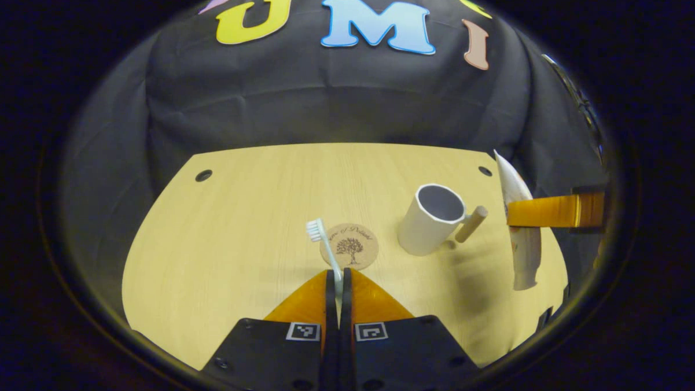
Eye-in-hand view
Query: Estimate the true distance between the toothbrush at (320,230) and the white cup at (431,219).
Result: ~15.4 cm
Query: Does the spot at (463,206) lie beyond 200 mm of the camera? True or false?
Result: True
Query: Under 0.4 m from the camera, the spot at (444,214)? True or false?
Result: True
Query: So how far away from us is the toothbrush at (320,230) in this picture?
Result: ~17.3 cm
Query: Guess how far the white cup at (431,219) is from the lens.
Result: ~23.3 cm
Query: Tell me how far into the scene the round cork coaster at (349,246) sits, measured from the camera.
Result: ~30.4 cm
